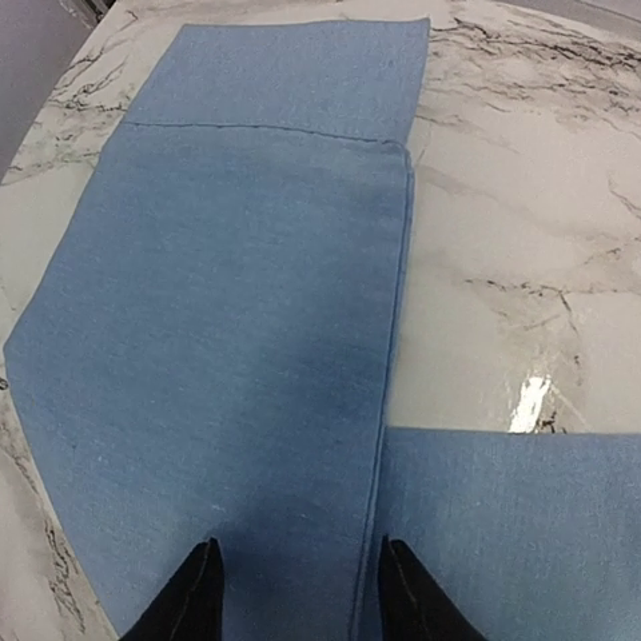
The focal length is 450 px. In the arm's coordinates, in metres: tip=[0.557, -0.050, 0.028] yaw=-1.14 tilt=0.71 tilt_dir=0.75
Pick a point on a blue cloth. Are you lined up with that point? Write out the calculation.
Blue cloth: at (200, 343)
Where the gripper would land if it went straight down: (316, 548)
Error right in the picture ≈ -0.034 m
Error up in the picture ≈ 0.056 m
Picture right, in the arm's axes = (cos(yaw), sin(yaw)) = (cos(-1.14), sin(-1.14)) = (0.418, -0.909)
Picture up, in the arm's axes = (-sin(yaw), cos(yaw)) = (0.909, 0.418)
Move = error right × picture right + error up × picture up = -0.034 × (0.418, -0.909) + 0.056 × (0.909, 0.418) = (0.037, 0.054) m
Target = tip + move = (0.557, -0.050) + (0.037, 0.054) = (0.594, 0.004) m
Distance to move = √(0.037² + 0.054²) = 0.065 m
Lined up (within 0.02 m)? 0.065 ≥ 0.02, so no
